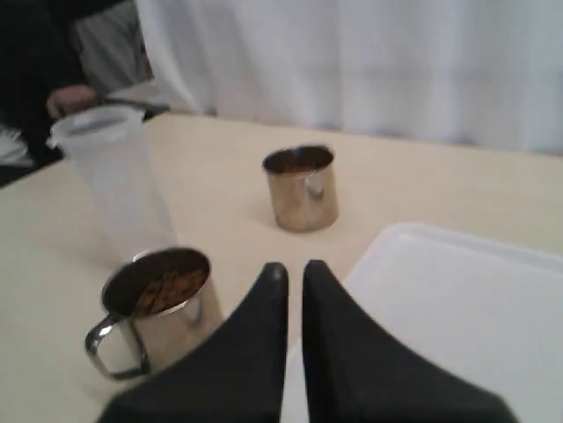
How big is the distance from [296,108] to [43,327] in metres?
0.527

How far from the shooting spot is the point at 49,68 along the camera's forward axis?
1022mm

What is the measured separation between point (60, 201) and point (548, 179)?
66.6 cm

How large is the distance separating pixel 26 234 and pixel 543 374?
0.586 m

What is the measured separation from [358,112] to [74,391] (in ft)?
1.815

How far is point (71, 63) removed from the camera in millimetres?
1061

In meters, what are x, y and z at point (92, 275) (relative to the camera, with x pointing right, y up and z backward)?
(-0.206, -0.089, -0.478)

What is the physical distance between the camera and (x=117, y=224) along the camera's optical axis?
0.438 meters

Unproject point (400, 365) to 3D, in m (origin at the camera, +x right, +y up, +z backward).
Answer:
(0.018, -0.026, -0.067)

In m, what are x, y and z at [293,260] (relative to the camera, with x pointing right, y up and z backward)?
(0.013, -0.070, -0.457)

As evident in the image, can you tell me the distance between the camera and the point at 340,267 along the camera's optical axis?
1.434ft

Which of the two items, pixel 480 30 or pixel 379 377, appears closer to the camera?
pixel 379 377

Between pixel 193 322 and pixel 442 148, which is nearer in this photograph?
pixel 193 322

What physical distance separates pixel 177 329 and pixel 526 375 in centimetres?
25.0

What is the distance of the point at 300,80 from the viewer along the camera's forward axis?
74.5 cm

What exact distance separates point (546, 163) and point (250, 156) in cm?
42.3

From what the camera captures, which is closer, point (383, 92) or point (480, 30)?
point (480, 30)

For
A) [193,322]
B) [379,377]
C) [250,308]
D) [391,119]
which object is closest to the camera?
[379,377]

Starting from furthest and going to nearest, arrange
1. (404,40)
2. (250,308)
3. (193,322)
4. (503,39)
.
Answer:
(404,40) > (503,39) > (193,322) > (250,308)

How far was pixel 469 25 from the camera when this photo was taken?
0.559m

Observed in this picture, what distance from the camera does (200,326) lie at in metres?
0.325

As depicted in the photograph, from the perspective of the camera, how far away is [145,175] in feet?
1.449

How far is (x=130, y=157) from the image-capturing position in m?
0.424
